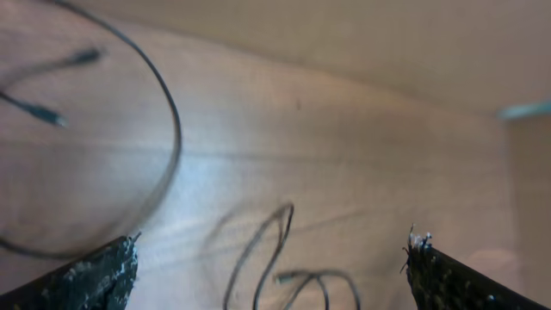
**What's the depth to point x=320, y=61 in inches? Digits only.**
19

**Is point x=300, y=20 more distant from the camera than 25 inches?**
No.

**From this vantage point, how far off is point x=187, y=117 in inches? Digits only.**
15

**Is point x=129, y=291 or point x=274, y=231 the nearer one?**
point x=129, y=291

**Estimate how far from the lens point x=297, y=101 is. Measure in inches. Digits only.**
19

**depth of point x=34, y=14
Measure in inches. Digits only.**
12

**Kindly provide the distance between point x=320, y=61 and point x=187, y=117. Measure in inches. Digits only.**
10

